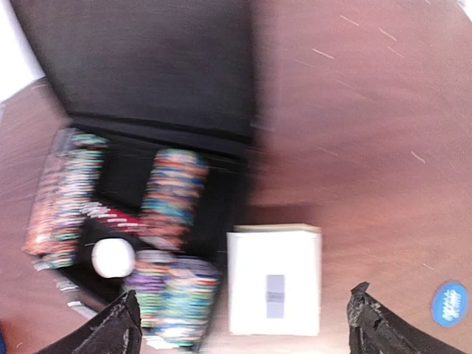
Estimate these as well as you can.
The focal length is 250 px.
Prompt: Where do I need to move, side to side and up and down, to be pointing at the case at column 148, row 75 (inches)? Just the number. Count right and up as positive.
Response: (-3.3, 3.5)

Prompt: What's the depth of the white round button at column 112, row 254 in this frame (inches)? Just the number.
Response: 10.2

Prompt: what's the side-to-side gap from the fingers to the white round button at column 112, row 254
Measure in inches. Just the number. Use signs: + is right.
Response: -6.0

